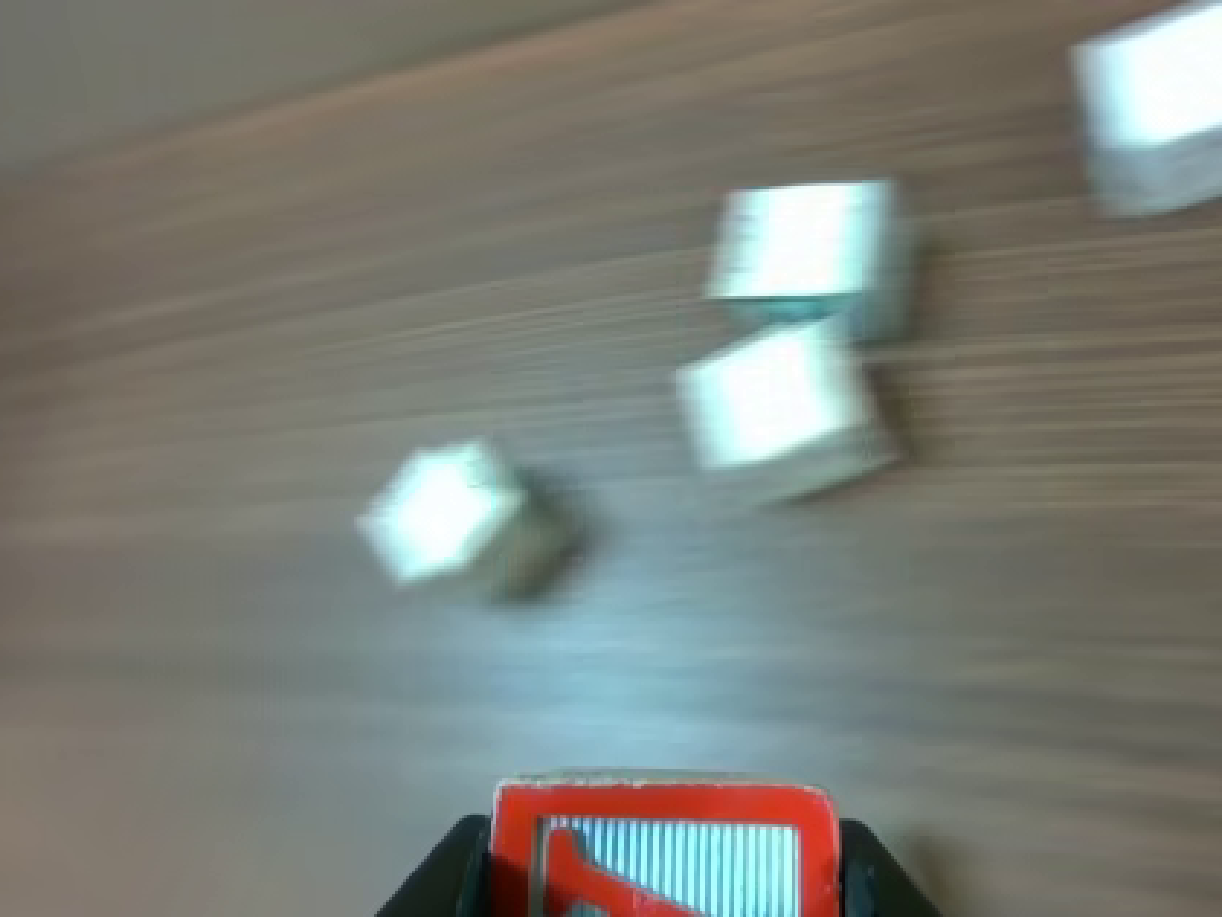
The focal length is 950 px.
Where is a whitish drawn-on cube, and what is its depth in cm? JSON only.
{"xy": [814, 251], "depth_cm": 22.8}
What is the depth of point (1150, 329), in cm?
21.7
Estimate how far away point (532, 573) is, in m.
0.276
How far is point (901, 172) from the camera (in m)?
0.257
